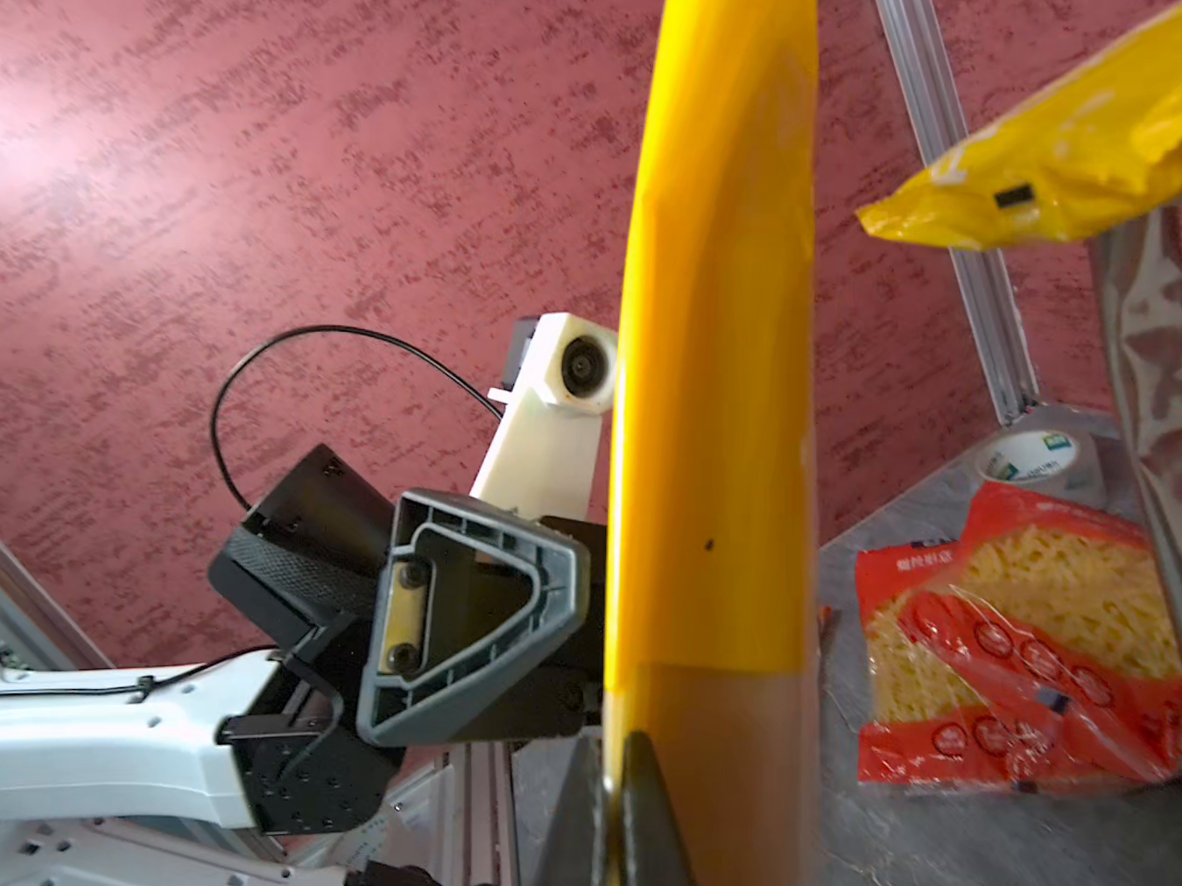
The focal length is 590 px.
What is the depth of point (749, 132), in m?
0.082
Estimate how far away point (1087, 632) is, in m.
0.359
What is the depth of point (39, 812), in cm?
27.1
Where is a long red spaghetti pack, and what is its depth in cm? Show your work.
Location: (1016, 623)
Opposite edges: (1021, 490), (1025, 789)
Apparent size = sqrt((1025 - 1021)^2 + (789 - 490)^2) = 299 px
Actual size ≈ 19.4 cm
Depth = focal length * actual size / apparent size = 590 * 19.4 / 299 = 38.3 cm
